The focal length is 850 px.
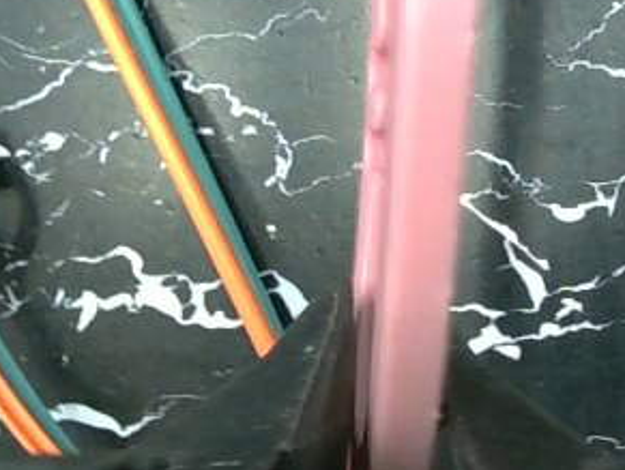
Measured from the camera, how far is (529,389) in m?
0.250

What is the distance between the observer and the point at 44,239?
29.3 cm

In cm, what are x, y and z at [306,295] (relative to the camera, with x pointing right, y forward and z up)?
(-0.2, 26.8, -1.9)

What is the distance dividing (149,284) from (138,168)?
38 mm

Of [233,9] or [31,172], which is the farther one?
[31,172]

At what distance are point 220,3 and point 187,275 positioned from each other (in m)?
0.088

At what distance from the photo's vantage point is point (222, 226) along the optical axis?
10.27 inches

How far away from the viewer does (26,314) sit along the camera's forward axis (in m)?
0.296

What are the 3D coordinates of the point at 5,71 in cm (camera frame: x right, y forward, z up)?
(-10.4, 29.5, 5.6)

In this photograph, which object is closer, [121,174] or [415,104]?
[415,104]

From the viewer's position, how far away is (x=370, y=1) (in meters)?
0.260

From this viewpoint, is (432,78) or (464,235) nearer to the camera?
(432,78)

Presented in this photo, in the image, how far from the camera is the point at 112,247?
11.27 inches

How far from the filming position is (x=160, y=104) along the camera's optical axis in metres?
0.261

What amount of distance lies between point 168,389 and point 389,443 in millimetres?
197

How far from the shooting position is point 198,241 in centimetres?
27.8

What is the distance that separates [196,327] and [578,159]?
132 mm

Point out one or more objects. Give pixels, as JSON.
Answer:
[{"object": "pink hanger", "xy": [428, 16]}]
